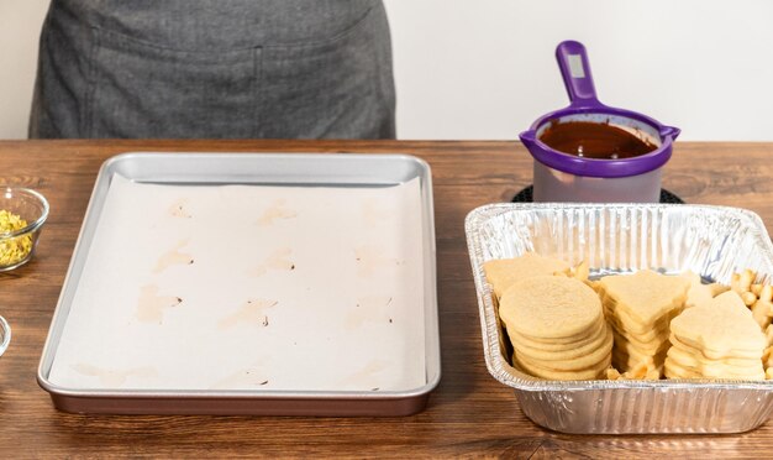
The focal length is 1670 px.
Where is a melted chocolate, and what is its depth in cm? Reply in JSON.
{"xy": [594, 140], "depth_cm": 158.1}
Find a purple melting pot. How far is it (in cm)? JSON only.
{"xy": [588, 170], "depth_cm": 152.4}
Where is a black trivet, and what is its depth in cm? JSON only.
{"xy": [530, 195], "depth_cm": 167.0}
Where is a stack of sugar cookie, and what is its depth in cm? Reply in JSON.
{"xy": [557, 328], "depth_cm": 132.4}
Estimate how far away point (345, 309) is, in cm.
149.6
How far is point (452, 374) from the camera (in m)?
1.45
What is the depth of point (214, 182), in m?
1.69
